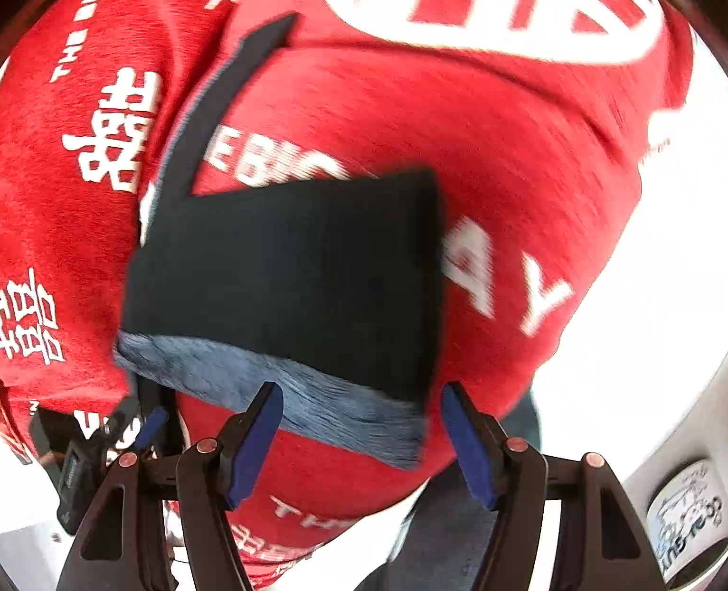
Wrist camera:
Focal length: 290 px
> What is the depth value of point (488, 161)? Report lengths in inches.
5.1 in
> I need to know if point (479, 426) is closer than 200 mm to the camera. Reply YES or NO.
YES
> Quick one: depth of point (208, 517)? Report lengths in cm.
4.9 cm
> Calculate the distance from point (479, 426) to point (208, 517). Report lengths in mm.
88 mm
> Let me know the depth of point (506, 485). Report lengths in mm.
63 mm
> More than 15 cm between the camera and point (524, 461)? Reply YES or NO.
NO
